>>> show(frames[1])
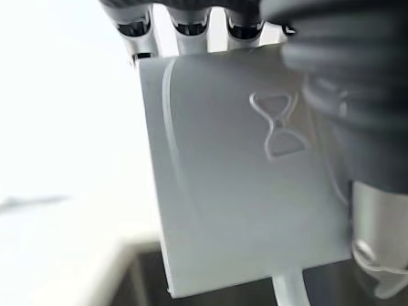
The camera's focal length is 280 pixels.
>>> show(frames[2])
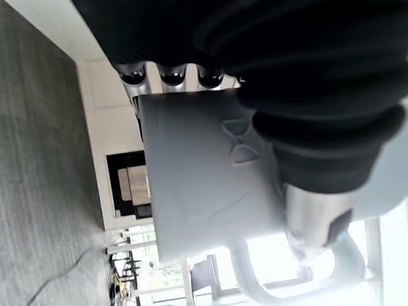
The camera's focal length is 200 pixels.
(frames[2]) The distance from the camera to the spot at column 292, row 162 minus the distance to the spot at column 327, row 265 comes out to -0.04 m.
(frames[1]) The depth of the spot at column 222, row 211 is 0.10 m.
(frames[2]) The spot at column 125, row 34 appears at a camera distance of 0.07 m.
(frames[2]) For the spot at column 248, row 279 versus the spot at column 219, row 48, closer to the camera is the spot at column 219, row 48.
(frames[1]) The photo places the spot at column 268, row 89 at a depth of 0.10 m.
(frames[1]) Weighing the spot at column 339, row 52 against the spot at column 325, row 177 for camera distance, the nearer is the spot at column 339, row 52.
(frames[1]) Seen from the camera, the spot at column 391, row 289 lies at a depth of 0.09 m.
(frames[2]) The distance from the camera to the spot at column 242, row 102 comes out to 0.07 m.
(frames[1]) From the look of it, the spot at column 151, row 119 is 0.10 m from the camera.
